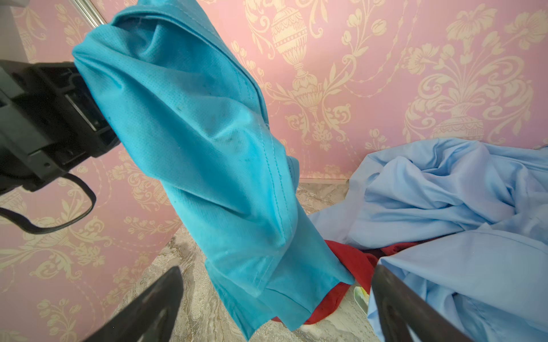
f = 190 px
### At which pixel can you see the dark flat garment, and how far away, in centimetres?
no dark flat garment in this image

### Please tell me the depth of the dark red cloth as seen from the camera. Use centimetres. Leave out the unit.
30.9

